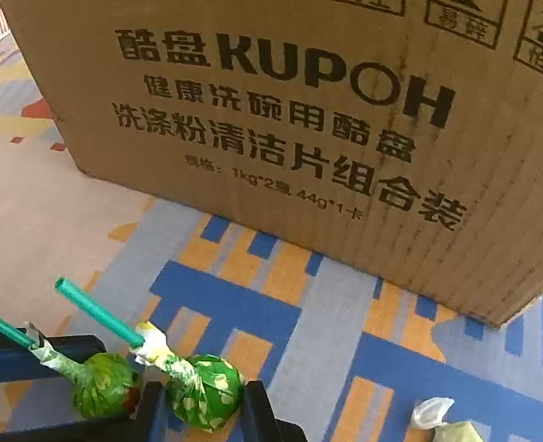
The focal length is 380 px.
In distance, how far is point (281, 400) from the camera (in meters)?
0.122

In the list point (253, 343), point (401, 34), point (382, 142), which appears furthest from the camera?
point (253, 343)

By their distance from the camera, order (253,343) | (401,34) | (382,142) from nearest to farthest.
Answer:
(401,34) → (382,142) → (253,343)

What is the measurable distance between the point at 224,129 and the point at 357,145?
0.045 metres

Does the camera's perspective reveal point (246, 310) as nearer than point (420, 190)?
No

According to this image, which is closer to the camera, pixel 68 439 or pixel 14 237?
pixel 68 439

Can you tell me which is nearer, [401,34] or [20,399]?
[401,34]

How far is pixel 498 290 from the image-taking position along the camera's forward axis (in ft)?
0.397

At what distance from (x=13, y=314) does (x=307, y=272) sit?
136 millimetres

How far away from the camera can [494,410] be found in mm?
118

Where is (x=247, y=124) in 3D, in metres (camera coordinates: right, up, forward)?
(-0.007, 0.032, 0.121)

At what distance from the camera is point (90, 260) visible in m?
0.160

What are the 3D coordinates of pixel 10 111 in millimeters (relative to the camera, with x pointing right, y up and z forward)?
(-222, 109, 267)

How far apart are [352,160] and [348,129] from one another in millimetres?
11

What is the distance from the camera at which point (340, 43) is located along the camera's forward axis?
8.6 cm

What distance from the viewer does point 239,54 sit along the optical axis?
10.0cm

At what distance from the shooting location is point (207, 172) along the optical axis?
0.150 meters

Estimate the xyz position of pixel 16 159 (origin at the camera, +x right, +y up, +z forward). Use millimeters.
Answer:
(-172, 51, 217)

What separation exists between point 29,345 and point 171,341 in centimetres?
5.5

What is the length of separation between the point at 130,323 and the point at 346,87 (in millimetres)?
117

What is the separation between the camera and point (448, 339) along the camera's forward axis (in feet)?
0.452

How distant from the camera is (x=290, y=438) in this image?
83 mm

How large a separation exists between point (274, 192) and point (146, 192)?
7.9 centimetres
